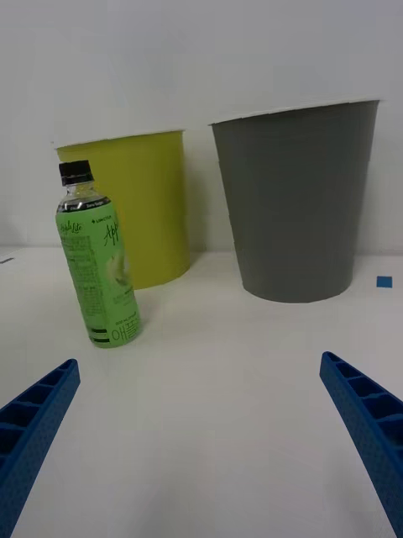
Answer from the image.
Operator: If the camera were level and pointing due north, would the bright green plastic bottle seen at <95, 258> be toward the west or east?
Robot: West.
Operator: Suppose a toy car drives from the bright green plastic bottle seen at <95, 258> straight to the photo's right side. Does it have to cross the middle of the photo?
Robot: Yes.
